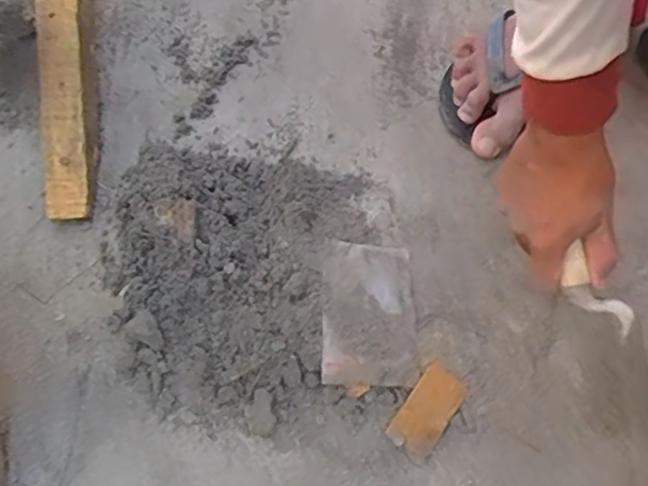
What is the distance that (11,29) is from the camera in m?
0.712

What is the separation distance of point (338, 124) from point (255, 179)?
107 millimetres

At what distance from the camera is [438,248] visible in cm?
61.1

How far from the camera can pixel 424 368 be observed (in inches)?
22.12

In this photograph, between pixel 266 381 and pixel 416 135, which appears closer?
pixel 266 381

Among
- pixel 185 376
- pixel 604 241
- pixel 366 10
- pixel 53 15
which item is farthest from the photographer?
pixel 366 10

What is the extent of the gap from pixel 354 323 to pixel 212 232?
147 millimetres

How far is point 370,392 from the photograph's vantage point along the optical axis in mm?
552

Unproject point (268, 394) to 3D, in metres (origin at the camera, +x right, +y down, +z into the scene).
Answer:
(-0.047, 0.128, 0.547)

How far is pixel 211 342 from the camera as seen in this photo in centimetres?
55.8

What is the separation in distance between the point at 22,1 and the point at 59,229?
28.6 cm

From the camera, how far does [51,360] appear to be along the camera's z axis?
0.576 m

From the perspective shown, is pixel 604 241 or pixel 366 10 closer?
pixel 604 241

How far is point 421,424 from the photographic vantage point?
21.24 inches

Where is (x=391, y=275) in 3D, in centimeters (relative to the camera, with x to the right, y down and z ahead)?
(6.1, 2.9, 59.0)

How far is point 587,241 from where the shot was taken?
1.684ft

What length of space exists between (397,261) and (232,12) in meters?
0.339

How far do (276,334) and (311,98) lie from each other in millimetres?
262

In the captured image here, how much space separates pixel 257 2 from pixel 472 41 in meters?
0.240

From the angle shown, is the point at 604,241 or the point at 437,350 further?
the point at 437,350

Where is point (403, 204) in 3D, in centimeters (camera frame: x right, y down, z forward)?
(7.7, -3.8, 63.0)

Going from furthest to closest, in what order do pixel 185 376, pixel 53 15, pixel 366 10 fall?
pixel 366 10 > pixel 53 15 > pixel 185 376

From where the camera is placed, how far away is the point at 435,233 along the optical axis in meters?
0.618
